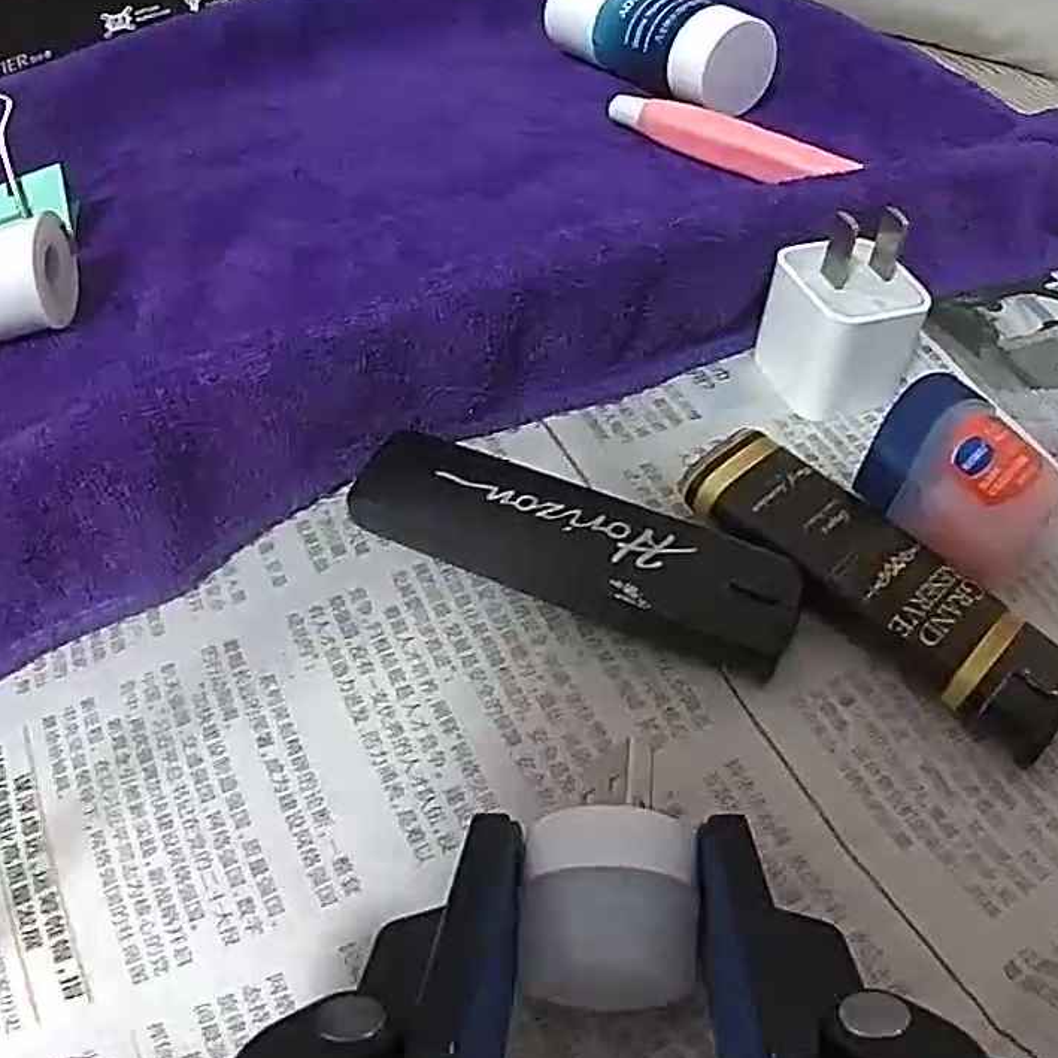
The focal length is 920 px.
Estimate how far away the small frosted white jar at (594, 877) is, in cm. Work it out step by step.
Actual span ≈ 2.0 cm
Endpoints: (524, 877), (696, 877)
Span in the image = 696 - 524 = 172 px
Depth = focal length × actual span / span in the image = 920 × 2.0 / 172 = 10.7 cm
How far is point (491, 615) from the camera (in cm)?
15.4
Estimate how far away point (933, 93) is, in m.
0.230
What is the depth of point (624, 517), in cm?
15.3
